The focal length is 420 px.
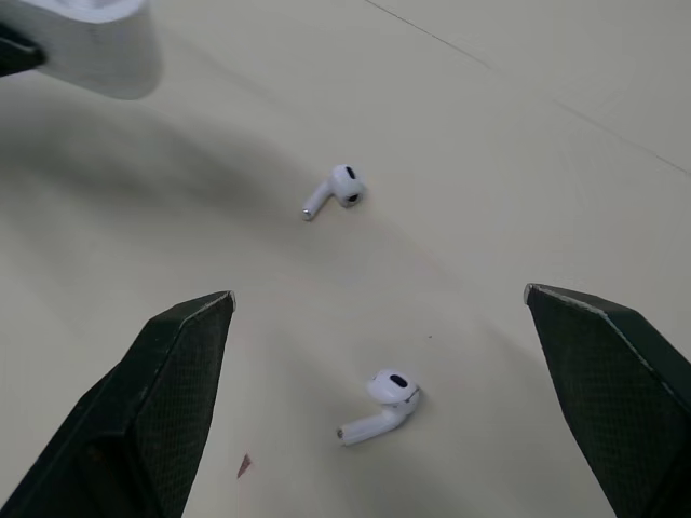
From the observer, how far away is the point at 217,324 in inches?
3.62

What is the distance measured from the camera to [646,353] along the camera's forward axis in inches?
2.53

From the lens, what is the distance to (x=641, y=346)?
0.07 meters

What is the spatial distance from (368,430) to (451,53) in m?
0.22

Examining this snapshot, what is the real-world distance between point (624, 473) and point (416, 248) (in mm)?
122

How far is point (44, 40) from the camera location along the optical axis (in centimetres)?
11.2

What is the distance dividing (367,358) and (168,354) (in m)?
0.10

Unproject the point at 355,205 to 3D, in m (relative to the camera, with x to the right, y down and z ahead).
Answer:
(0.004, -0.025, 0.195)

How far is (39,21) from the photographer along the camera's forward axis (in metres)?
0.11

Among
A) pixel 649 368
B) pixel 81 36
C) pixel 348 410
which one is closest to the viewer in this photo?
pixel 649 368

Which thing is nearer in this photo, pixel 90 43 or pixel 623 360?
pixel 623 360

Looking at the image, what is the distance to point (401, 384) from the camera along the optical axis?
146 mm

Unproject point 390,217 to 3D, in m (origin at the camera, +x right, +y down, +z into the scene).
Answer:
(0.019, -0.019, 0.191)

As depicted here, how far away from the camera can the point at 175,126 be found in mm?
221

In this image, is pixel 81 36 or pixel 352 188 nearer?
pixel 81 36

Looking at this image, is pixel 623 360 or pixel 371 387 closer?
pixel 623 360

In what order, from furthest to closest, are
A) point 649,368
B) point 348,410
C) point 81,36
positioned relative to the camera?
1. point 348,410
2. point 81,36
3. point 649,368

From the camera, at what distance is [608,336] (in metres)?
0.07

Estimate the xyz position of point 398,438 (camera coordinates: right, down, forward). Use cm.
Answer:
(1.7, 5.9, 13.9)

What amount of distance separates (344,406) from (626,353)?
0.323 ft

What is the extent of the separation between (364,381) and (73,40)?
13.5 cm

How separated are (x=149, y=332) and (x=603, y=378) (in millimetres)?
79

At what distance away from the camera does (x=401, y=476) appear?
130 mm
